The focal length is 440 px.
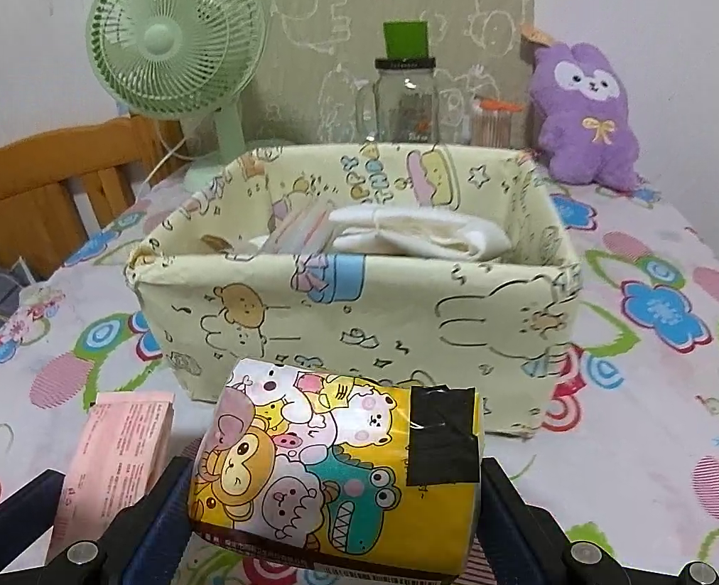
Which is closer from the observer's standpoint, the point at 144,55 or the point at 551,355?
the point at 551,355

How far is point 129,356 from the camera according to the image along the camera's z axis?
272 millimetres

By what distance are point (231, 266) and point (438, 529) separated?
121 millimetres

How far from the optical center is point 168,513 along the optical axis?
0.263 ft

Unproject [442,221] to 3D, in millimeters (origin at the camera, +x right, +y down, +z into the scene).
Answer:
(40, -34, 205)

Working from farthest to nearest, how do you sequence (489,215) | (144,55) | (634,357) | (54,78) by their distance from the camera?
(54,78) > (144,55) > (489,215) > (634,357)

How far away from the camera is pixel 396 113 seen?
467 mm

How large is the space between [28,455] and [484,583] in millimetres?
265

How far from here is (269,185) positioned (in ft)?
0.987

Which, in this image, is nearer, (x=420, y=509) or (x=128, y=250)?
(x=420, y=509)

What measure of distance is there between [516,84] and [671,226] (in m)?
0.297

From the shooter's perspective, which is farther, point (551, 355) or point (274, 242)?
point (274, 242)

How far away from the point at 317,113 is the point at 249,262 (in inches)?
20.93

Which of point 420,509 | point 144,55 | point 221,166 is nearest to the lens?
point 420,509

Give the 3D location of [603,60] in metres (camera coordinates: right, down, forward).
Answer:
(0.331, -0.326, 0.468)

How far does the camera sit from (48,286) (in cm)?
37.5

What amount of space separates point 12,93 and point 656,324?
105.7cm

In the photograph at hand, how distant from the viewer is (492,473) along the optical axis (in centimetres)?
9.7

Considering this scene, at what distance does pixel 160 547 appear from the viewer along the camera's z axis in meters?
0.073

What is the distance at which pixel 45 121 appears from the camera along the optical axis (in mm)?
645

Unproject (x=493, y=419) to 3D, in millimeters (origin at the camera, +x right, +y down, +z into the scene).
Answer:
(63, 57, 190)

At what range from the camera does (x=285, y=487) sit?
0.095 meters
